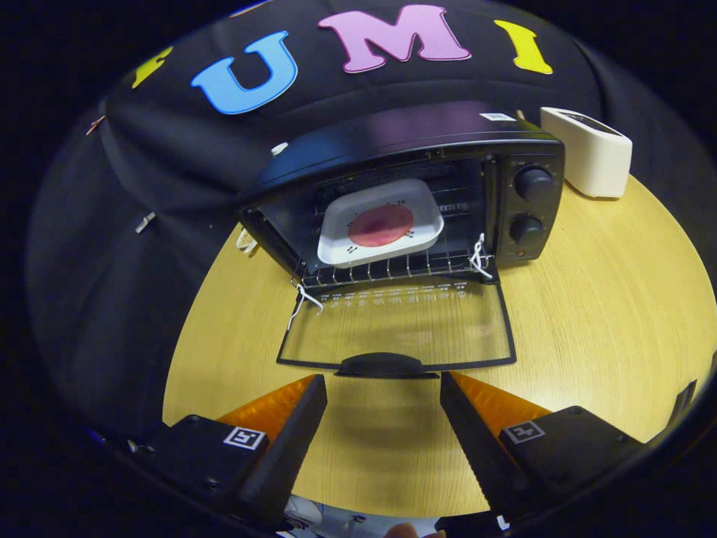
Q1. Looking at this photo, what's the depth of the white tray at 423,202?
A1. 29.9 centimetres

Q2. Looking at this photo, what's the depth of pixel 336,222?
A2. 34.7 centimetres

Q3. Looking at this photo, what's the depth of pixel 328,131?
A3. 31.8 centimetres

Q4. Looking at this photo, what's the depth of the black toaster oven at 414,142?
A4. 19.0 centimetres

Q5. Looking at this photo, what's the depth of pixel 416,206?
A5. 30.1 centimetres

Q6. Looking at this photo, what's the depth of pixel 451,265?
A6. 26.0 centimetres

